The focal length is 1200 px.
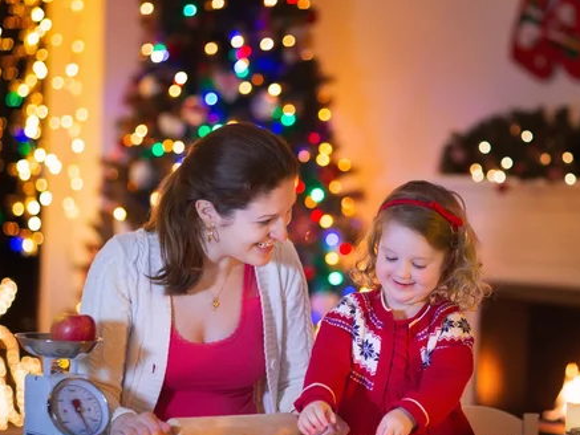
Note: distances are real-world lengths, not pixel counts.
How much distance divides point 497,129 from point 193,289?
8.91 ft

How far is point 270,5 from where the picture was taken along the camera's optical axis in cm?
504

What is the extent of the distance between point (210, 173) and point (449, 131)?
3208 mm

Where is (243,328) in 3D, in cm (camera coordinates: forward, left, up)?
(280, 11, -26)

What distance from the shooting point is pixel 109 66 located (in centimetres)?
593

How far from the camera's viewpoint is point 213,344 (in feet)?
8.97

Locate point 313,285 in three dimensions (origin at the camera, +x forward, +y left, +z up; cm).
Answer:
(513, -10, -29)

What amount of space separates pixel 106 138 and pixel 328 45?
1203 millimetres

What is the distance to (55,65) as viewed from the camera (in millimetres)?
5983

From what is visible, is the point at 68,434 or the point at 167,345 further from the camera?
the point at 167,345

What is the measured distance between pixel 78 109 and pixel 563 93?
7.82ft

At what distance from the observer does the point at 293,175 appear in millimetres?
2700

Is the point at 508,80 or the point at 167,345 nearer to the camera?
the point at 167,345

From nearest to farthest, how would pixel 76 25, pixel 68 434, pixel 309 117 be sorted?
pixel 68 434 → pixel 309 117 → pixel 76 25

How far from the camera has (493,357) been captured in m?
5.44

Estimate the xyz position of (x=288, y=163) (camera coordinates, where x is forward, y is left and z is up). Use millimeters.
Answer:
(2679, 3, 120)

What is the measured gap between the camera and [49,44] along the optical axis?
5.94 m

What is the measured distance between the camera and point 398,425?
227 cm

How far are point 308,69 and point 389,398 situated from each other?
9.23 feet

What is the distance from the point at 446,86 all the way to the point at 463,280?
10.9ft

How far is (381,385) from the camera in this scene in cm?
250

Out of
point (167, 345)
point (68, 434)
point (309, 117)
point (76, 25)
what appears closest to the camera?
point (68, 434)

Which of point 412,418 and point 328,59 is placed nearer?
point 412,418
